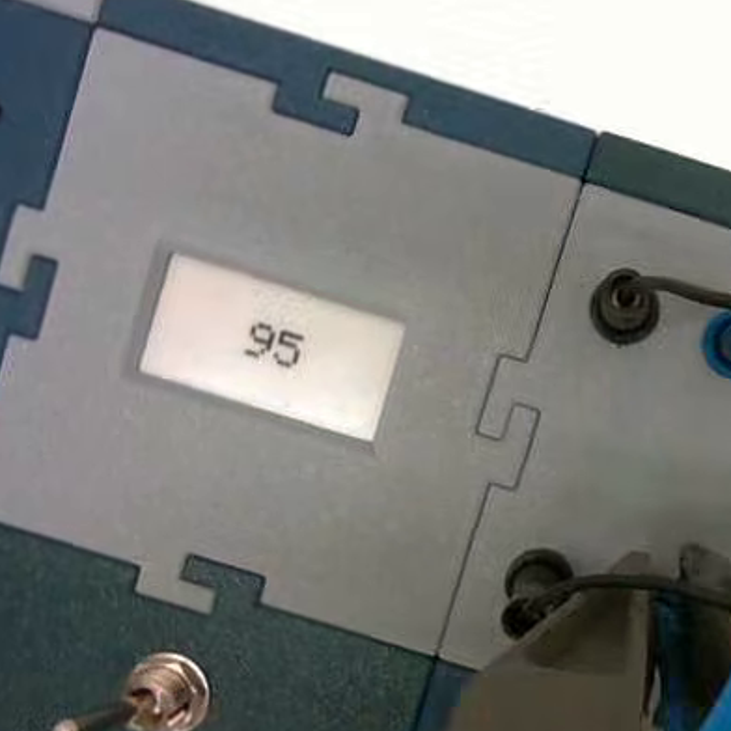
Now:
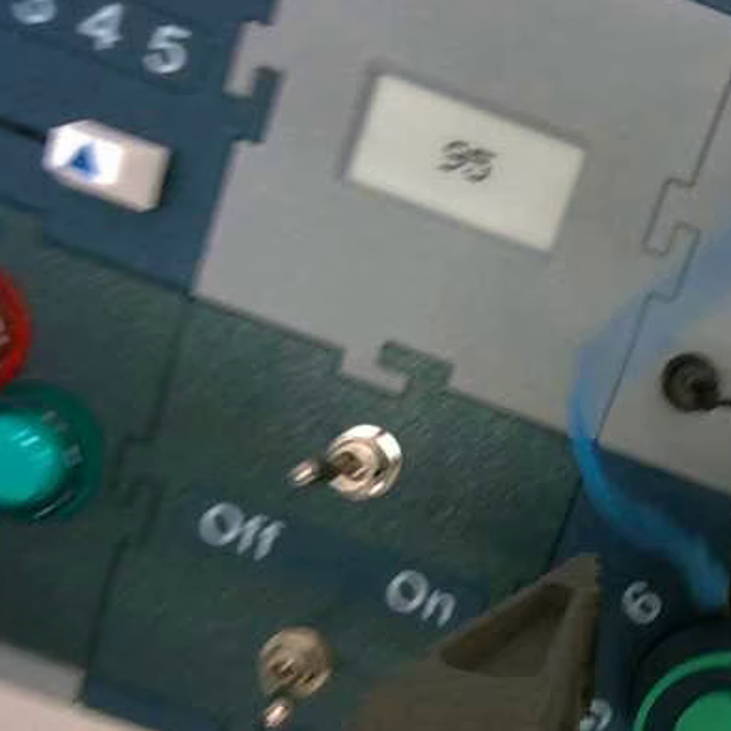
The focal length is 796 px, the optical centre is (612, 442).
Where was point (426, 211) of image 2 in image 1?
[227, 404]
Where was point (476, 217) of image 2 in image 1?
[286, 407]
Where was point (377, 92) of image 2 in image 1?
[169, 274]
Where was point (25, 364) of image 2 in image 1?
out of view
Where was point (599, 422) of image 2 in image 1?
[439, 631]
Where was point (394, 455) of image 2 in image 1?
[202, 685]
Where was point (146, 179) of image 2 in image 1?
out of view
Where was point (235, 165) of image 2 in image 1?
[7, 365]
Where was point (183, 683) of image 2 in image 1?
out of view
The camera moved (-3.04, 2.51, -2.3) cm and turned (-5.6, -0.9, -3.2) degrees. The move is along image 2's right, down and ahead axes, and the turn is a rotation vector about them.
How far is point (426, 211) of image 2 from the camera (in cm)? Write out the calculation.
Same point in image 1: (227, 404)
Lens distortion: small
Corrected for the turn = (227, 404) rotated by (5.6, 0.9, 3.2) degrees = (243, 305)
Shift in x = 243 - 426 = -183 px
Pixels from centre = 243 - 612 = -369 px
Depth = (focal length × move right - pixels from centre × move ahead) / shift = (796 × (-3.04) - (-369) × (-2.3)) / (-183) = (-2419.84 - 848.7) / (-183) = -3268.54 / (-183) = 17.9 cm
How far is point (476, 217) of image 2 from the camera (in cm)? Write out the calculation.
Same point in image 1: (286, 407)
Lens distortion: small
Corrected for the turn = (286, 407) rotated by (5.6, 0.9, 3.2) degrees = (302, 311)
Shift in x = 302 - 476 = -174 px
Pixels from centre = 302 - 612 = -310 px
Depth = (focal length × move right - pixels from centre × move ahead) / shift = (796 × (-3.04) - (-310) × (-2.3)) / (-174) = (-2419.84 - 713) / (-174) = -3132.84 / (-174) = 18.0 cm
